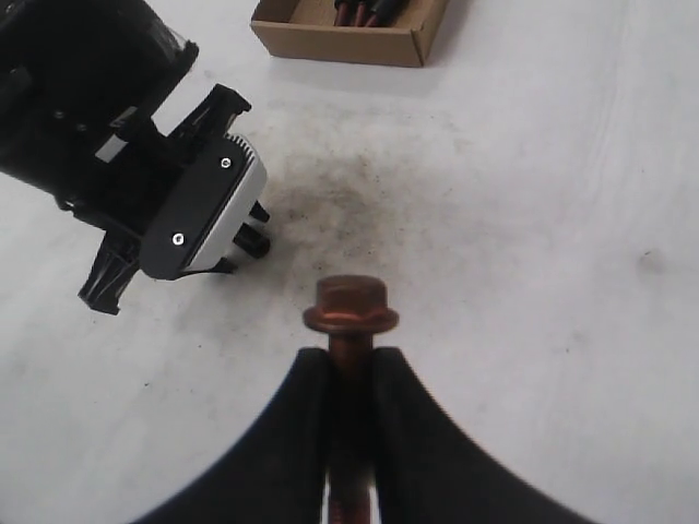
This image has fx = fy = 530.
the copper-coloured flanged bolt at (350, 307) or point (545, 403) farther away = point (545, 403)
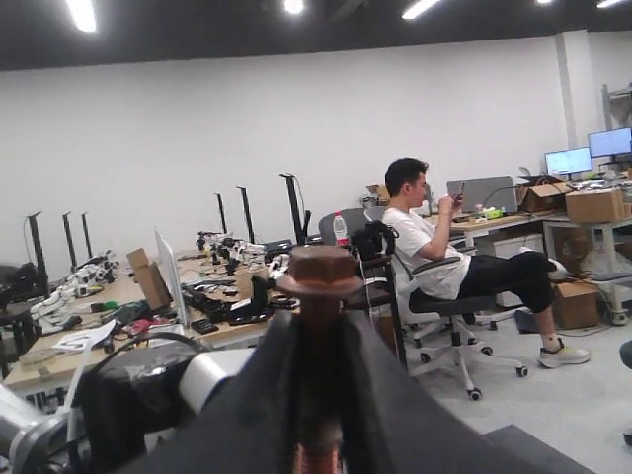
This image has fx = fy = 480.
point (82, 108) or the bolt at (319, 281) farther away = point (82, 108)
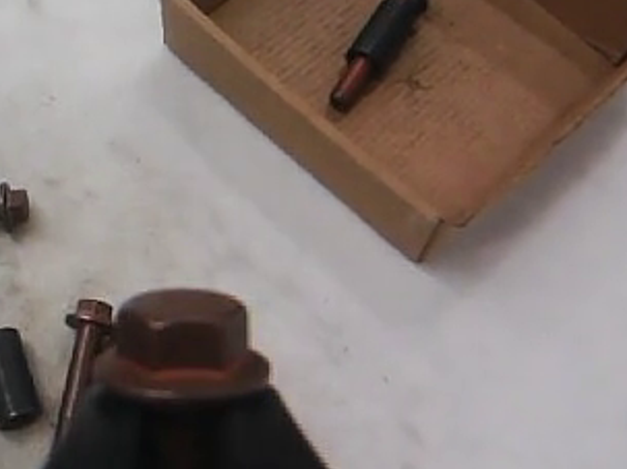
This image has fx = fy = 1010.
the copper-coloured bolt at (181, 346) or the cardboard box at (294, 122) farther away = cardboard box
